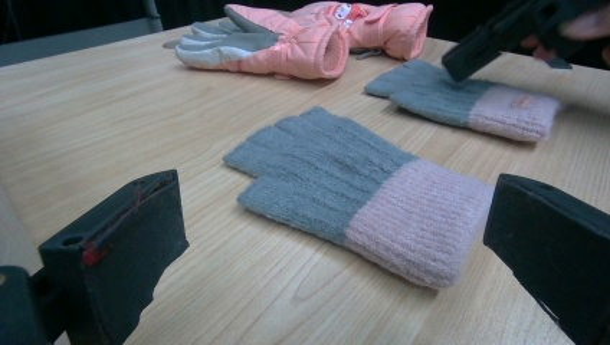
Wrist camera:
[request] distance camera pixel [288, 45]
a: 59.2 centimetres
b: 30.9 centimetres
c: 8.4 centimetres
d: 16.2 centimetres
[reply] b: 30.9 centimetres
[request] Tell me the distance from the viewpoint to pixel [279, 291].
a: 9.3 centimetres
b: 20.4 centimetres
c: 30.3 centimetres
d: 13.7 centimetres
[reply] d: 13.7 centimetres
[request] depth of pixel [217, 56]
a: 33.6 centimetres
b: 64.6 centimetres
[reply] a: 33.6 centimetres
[request] Can you tell me whether pixel [97, 134] or pixel [225, 288] is closer to the camera?
a: pixel [97, 134]
b: pixel [225, 288]
[reply] b: pixel [225, 288]
[request] Now determine: pixel [268, 318] or pixel [304, 235], which is farther from the camera?
a: pixel [268, 318]
b: pixel [304, 235]
[reply] b: pixel [304, 235]
[request] How far off is pixel [268, 318] from pixel [288, 45]?
a: 14.3 centimetres
b: 26.0 centimetres
c: 7.8 centimetres
[reply] b: 26.0 centimetres
[request] Give an estimate of the distance between pixel [225, 288] and pixel [304, 235].
a: 4.7 centimetres
b: 2.6 centimetres
c: 14.9 centimetres
d: 8.4 centimetres
[reply] a: 4.7 centimetres
[request] Tell me how far it is between pixel [217, 56] and pixel [279, 291].
a: 81.8 centimetres
b: 47.7 centimetres
c: 16.2 centimetres
d: 27.8 centimetres
[reply] d: 27.8 centimetres
